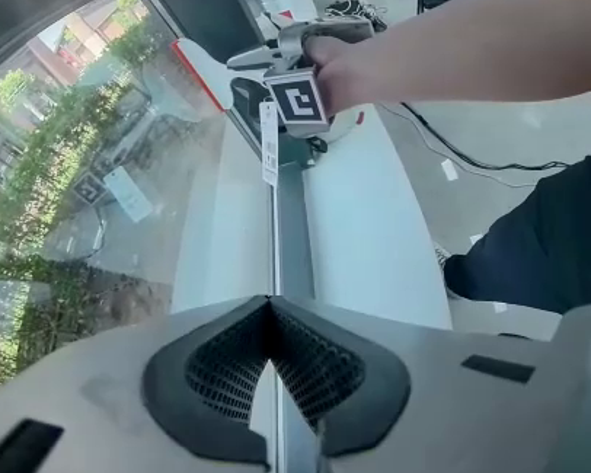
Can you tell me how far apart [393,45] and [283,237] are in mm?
476

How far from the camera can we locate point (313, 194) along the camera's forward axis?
63.5 centimetres

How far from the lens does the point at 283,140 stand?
55.4 centimetres

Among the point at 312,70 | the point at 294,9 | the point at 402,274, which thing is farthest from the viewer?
the point at 294,9

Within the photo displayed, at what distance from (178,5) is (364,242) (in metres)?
0.633

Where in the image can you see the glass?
[70,197]

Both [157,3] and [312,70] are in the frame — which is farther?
[157,3]

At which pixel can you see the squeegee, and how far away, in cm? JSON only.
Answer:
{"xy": [207, 79], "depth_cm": 28.0}

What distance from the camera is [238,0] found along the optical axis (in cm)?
21.9

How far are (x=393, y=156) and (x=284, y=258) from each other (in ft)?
1.397

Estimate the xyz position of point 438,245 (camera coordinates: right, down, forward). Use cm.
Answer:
(56.5, 5.2, 82.2)

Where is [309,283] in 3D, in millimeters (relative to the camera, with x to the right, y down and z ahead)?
(33, 109, 523)

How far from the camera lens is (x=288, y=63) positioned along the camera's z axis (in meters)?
0.171

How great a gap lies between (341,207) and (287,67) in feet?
1.504

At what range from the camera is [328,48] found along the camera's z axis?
0.164 meters

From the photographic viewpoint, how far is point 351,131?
0.664 metres

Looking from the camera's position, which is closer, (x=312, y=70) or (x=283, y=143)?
(x=312, y=70)

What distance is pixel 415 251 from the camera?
1.672ft

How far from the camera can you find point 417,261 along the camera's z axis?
50.2cm
